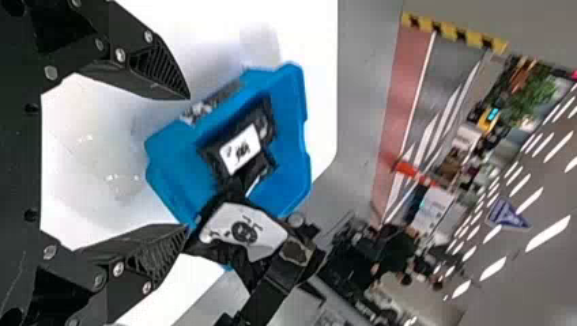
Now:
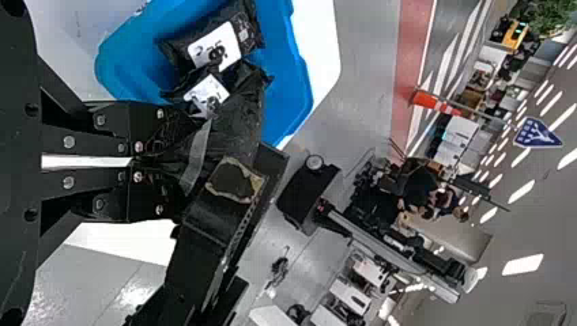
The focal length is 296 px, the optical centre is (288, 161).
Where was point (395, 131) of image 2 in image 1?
[376, 195]
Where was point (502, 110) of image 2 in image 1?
[476, 185]
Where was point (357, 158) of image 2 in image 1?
[337, 218]
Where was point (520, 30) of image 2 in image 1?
[493, 116]
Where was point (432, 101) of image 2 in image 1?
[412, 169]
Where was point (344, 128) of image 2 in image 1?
[329, 188]
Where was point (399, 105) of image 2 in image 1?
[382, 170]
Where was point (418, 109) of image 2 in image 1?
[399, 176]
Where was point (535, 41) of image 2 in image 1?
[506, 126]
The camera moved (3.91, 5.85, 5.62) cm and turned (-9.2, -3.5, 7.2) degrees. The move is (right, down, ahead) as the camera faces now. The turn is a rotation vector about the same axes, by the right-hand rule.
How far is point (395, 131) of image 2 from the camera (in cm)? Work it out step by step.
Match in image 1: (376, 195)
Lens distortion: small
With the camera's turn undone = (376, 195) rotated by (9.2, 3.5, -7.2) degrees = (396, 135)
Parallax in y = 135 - 131 = 4 px, too small to triangulate
Depth ≈ 462.8 cm
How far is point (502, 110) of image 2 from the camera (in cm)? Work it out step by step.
Match in image 1: (476, 185)
Lens distortion: small
With the camera's turn undone = (476, 185) rotated by (9.2, 3.5, -7.2) degrees = (502, 111)
Parallax in y = 111 - 110 = 1 px, too small to triangulate
Depth ≈ 828.3 cm
